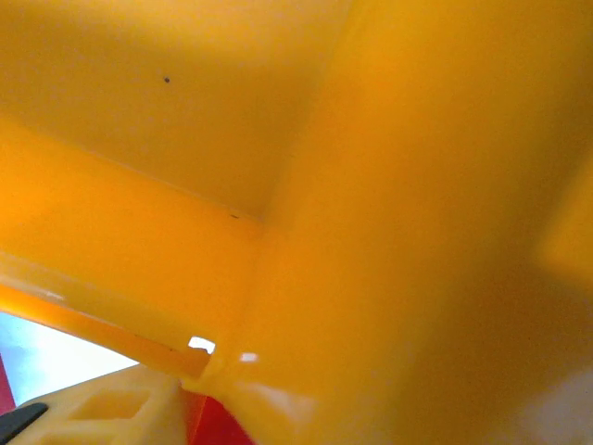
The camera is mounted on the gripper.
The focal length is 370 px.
Query: Which is farther from the spot the photo was taken from, pixel (94, 165) or pixel (69, 352)? Answer in a sentence.
Result: Pixel (69, 352) is farther.
Query: Which is farther from the spot the photo was taken from, pixel (5, 95) or pixel (36, 350)? Answer in a sentence.
Result: Pixel (36, 350) is farther.
Query: From the camera, how far is pixel (84, 138) in millimetres? Tell me briefly.
Result: Maybe 83 mm.
